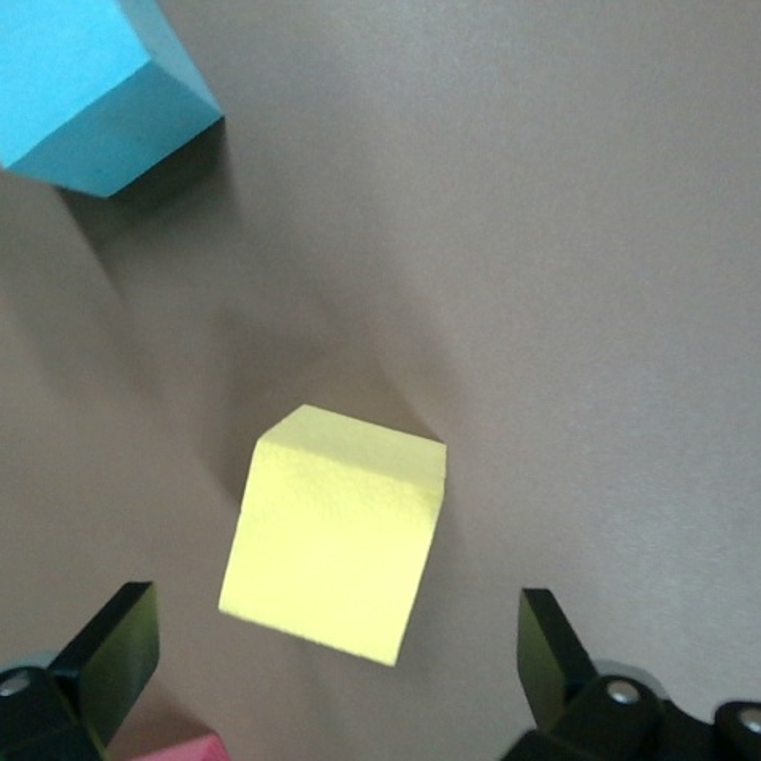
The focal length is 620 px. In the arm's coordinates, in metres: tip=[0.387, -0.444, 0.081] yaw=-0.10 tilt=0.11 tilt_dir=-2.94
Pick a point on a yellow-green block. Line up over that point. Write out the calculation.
Yellow-green block: at (343, 500)
Spot straight below the gripper: (352, 582)
Offset right in the image: about -0.003 m
Offset up in the image: about 0.026 m
Image right, in the arm's axes = (cos(yaw), sin(yaw)) = (cos(-0.10), sin(-0.10)) = (0.995, -0.100)
Image up, in the arm's axes = (-sin(yaw), cos(yaw)) = (0.100, 0.995)
Move = offset right * image right + offset up * image up = -0.003 * (0.995, -0.100) + 0.026 * (0.100, 0.995) = (0.000, 0.026) m
Goal = tip + move = (0.387, -0.444) + (0.000, 0.026) = (0.387, -0.418) m
Distance to move = sqrt(0.000^2 + 0.026^2) = 0.026 m
Lined up before the move (within 0.02 m)? 0.026 >= 0.02, so no
